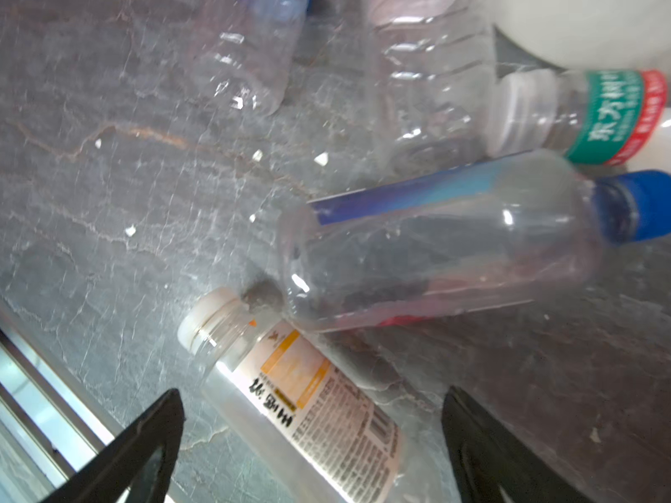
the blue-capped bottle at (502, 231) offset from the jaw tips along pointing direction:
4.7cm
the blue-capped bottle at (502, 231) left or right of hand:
right
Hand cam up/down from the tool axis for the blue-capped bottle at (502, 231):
up
